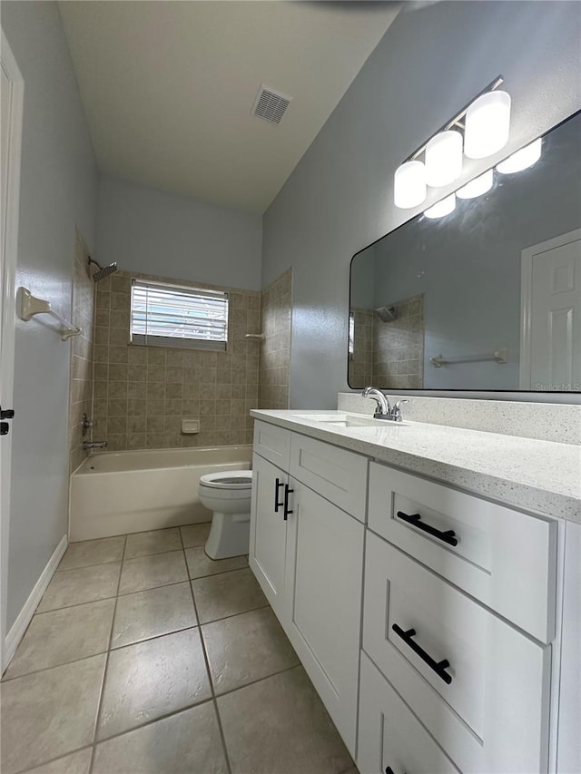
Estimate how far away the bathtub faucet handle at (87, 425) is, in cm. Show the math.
Edges: (85, 412), (85, 438)
Real size ≈ 19.2 cm
Size in pixels = 438 − 412 = 26 px
Focal length ≈ 310 px
Distance from the camera = focal length × real size ÷ size in pixels = 310 × 19.2 ÷ 26 = 228.9 cm
